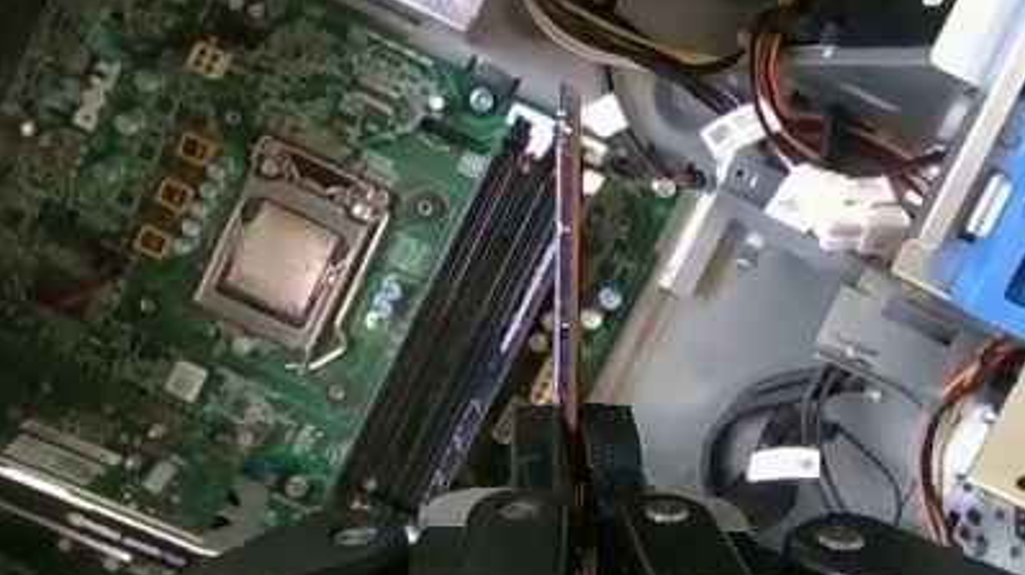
- Confirm or deny: the CPU socket at (304, 227) is wider than 11 cm.
a. Yes
b. No
- b.
